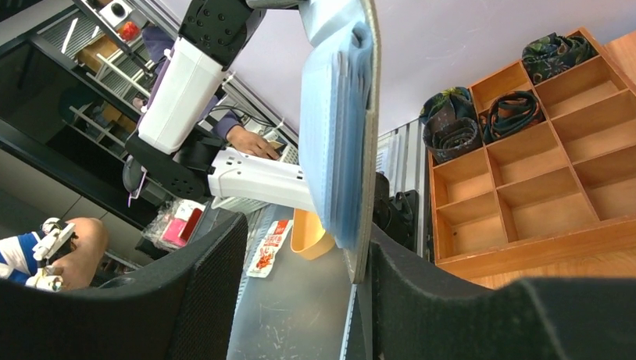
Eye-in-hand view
[request] So how far away from us is the spot at (142, 246) in this picture?
(1) 14.8 metres
(2) 3.9 metres
(3) 7.6 metres
[reply] (2)
[request] Distance between the spot at (55, 67) and the spot at (265, 117) please
(1) 4.6 metres
(2) 8.4 metres
[reply] (1)
[request] What's the distance to the spot at (573, 94) from the camera position?
[reply] 0.5 metres
[request] If I'm looking through this camera, how far away is the spot at (201, 179)?
(1) 0.3 metres
(2) 0.9 metres
(3) 0.5 metres
[reply] (3)
[request] Which is further into the scene, the spot at (265, 117) or the spot at (47, 198)?
(1) the spot at (47, 198)
(2) the spot at (265, 117)
[reply] (1)
[request] What's the z-distance of the spot at (55, 67) from the camera?
(1) 2.1 metres
(2) 1.1 metres
(3) 7.6 metres
(4) 4.0 metres
[reply] (4)
